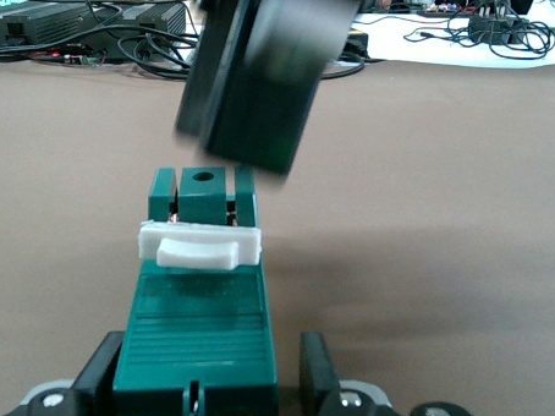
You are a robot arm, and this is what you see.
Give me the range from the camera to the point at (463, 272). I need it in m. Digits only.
0.221
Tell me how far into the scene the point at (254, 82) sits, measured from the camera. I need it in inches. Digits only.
5.0
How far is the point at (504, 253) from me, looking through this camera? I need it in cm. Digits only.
23.6
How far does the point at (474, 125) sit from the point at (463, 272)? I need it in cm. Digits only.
22.8
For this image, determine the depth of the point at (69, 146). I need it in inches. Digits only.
13.6
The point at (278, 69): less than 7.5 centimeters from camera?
No.
